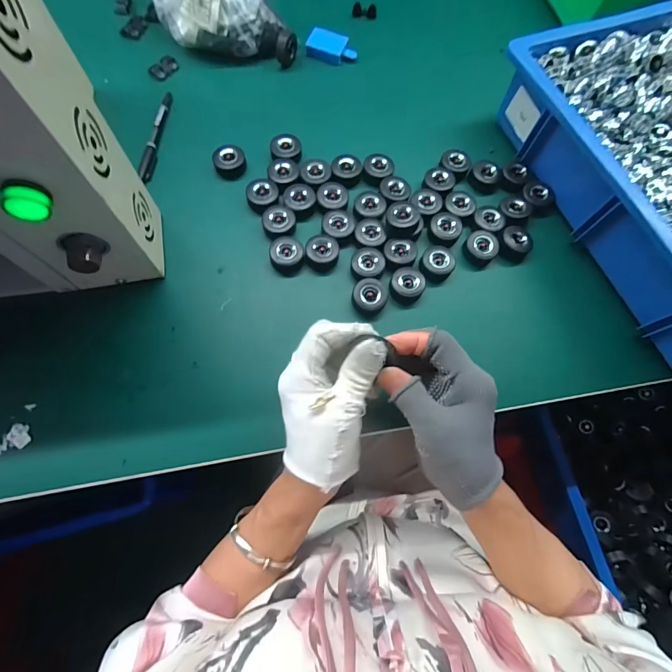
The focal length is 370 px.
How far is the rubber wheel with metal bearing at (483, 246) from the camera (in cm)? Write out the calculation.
Opposite edges: (481, 230), (481, 267)
True size parallel to the image plane ≈ 4.3 cm
Size in the image = 267 - 230 = 37 px
Depth = focal length * true size / size in the image = 370 * 4.3 / 37 = 43.0 cm
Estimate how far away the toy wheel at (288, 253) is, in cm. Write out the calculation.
Opposite edges: (286, 236), (286, 275)
True size parallel to the image plane ≈ 4.4 cm
Size in the image = 275 - 236 = 39 px
Depth = focal length * true size / size in the image = 370 * 4.4 / 39 = 41.7 cm
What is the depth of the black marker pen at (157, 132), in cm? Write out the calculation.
Opposite edges: (170, 92), (142, 182)
True size parallel to the image plane ≈ 11.7 cm
Size in the image = sqrt((170 - 142)^2 + (182 - 92)^2) = 94 px
Depth = focal length * true size / size in the image = 370 * 11.7 / 94 = 46.1 cm
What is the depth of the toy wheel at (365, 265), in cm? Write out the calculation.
Opposite edges: (350, 263), (385, 263)
True size parallel to the image plane ≈ 3.9 cm
Size in the image = 385 - 350 = 35 px
Depth = focal length * true size / size in the image = 370 * 3.9 / 35 = 41.2 cm
